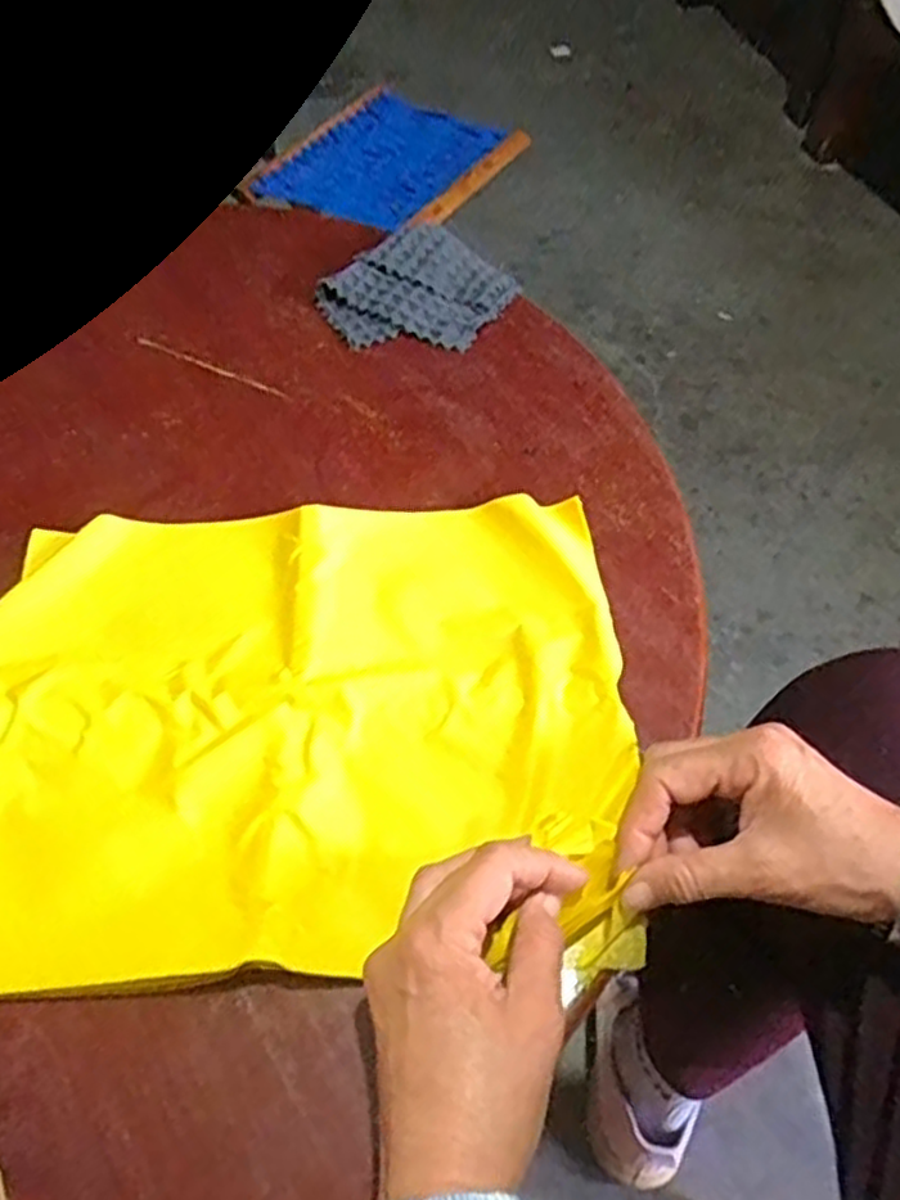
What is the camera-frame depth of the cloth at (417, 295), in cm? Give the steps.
Opposite edges: (316, 289), (521, 289)
Real size across the view ≈ 15.3 cm
Apparent size = 521 - 316 = 205 px
Focal length ≈ 840 px
Distance from the camera = focal length × real size / apparent size = 840 × 15.3 / 205 = 62.7 cm
